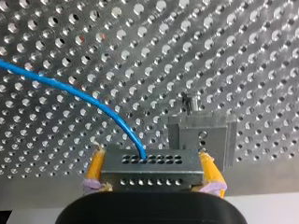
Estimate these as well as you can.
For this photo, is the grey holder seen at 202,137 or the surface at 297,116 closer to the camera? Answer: the grey holder seen at 202,137
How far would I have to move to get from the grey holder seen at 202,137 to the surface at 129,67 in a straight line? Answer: 4.9 inches
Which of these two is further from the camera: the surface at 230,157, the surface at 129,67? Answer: the surface at 129,67
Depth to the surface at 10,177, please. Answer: 14.8 inches
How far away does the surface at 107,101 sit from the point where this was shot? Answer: 11.7 inches
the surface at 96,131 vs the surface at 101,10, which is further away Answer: the surface at 96,131
